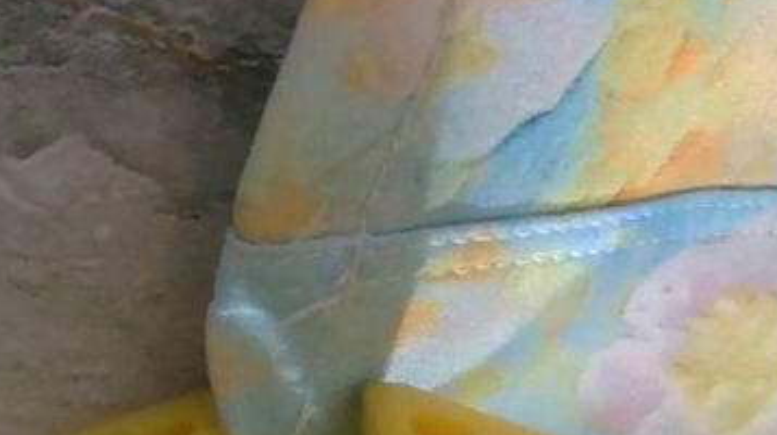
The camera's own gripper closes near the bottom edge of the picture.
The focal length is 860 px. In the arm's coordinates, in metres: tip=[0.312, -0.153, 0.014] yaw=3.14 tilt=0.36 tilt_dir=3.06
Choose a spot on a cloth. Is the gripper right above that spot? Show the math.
Cloth: at (610, 172)
Going straight down, the gripper lands at: (301, 431)
Offset right in the image ≈ 0.035 m
Offset up in the image ≈ 0.026 m
Image right, in the arm's axes = (cos(yaw), sin(yaw)) = (cos(3.14), sin(3.14)) = (-1.000, 0.002)
Image up, in the arm's axes = (-sin(yaw), cos(yaw)) = (-0.002, -1.000)
Move = offset right × image right + offset up × image up = 0.035 × (-1.000, 0.002) + 0.026 × (-0.002, -1.000) = (-0.035, -0.026) m
New position = tip + move = (0.312, -0.153) + (-0.035, -0.026) = (0.277, -0.179) m
Length of the move = √((-0.035)² + (-0.026)²) = 0.044 m
Lined up (within 0.02 m)? 0.044 ≥ 0.02, so no
